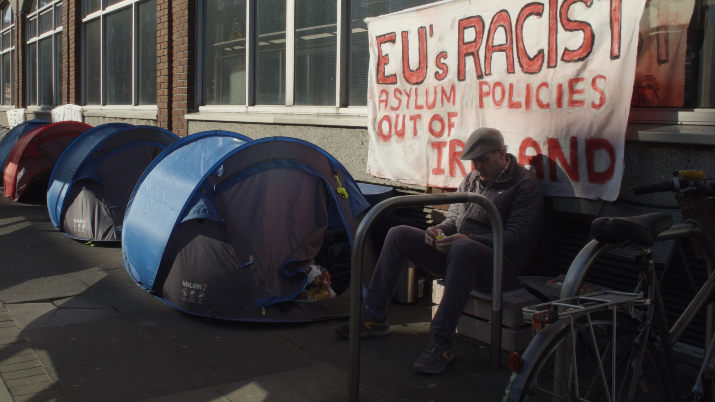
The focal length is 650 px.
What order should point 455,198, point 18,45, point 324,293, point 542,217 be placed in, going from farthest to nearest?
point 18,45 > point 324,293 > point 542,217 > point 455,198

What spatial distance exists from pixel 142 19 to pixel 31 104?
933 centimetres

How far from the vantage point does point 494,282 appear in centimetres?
373

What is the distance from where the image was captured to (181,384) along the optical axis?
11.6 ft

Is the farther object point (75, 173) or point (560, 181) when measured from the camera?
point (75, 173)

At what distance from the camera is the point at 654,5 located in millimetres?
3943

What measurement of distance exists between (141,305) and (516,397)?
3.57 meters

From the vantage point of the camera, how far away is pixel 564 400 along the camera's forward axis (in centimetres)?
244

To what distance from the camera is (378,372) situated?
3781 millimetres

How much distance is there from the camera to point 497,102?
467cm

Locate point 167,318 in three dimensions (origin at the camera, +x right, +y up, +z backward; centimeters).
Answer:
(-139, -86, -474)

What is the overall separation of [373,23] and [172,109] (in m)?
4.94

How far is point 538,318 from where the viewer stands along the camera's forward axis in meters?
2.29

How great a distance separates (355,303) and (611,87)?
2114 millimetres

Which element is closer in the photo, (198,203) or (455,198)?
(455,198)

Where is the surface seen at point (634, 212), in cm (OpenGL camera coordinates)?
(166, -7, -389)

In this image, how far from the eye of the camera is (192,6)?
9.15 meters

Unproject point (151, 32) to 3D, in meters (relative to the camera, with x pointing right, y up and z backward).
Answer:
(-3.37, 2.76, -10.62)

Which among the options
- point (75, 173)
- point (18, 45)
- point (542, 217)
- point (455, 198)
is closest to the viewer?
point (455, 198)

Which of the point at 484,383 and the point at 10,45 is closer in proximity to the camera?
the point at 484,383

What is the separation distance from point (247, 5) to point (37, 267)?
4068 mm

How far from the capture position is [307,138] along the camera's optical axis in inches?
274

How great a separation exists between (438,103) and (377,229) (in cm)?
112
